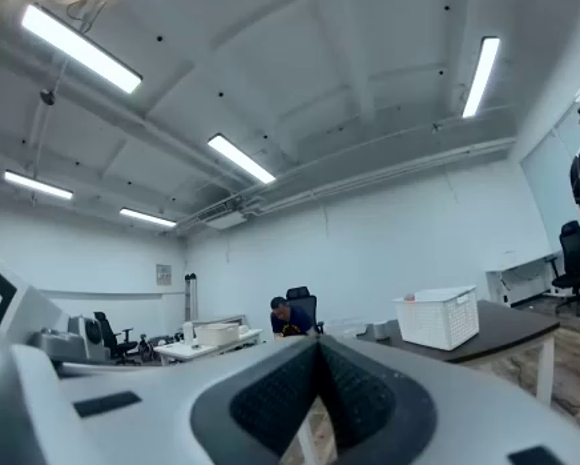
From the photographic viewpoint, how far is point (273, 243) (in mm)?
4305

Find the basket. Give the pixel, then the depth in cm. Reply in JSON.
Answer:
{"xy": [439, 316], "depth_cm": 59.7}

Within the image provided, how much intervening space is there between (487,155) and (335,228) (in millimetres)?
3289

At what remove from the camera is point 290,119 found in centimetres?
303.3

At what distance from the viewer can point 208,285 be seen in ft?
16.376

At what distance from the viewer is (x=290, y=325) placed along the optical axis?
2086 millimetres

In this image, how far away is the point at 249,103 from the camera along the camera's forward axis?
103.76 inches

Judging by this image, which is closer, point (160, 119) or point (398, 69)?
point (398, 69)

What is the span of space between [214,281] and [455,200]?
18.059 ft

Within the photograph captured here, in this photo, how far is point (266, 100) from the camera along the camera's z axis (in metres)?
2.642

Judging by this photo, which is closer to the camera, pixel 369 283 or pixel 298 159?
pixel 369 283

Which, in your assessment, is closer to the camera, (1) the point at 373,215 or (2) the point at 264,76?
(2) the point at 264,76

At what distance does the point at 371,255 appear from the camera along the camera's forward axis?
330.3cm

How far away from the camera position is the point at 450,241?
8.818ft

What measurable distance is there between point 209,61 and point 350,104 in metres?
2.151

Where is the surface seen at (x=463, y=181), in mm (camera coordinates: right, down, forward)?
(3034, -933, 2721)

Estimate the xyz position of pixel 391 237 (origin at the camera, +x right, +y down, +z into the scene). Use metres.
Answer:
(1.758, 0.089, 3.195)

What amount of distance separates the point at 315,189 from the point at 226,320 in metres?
3.033
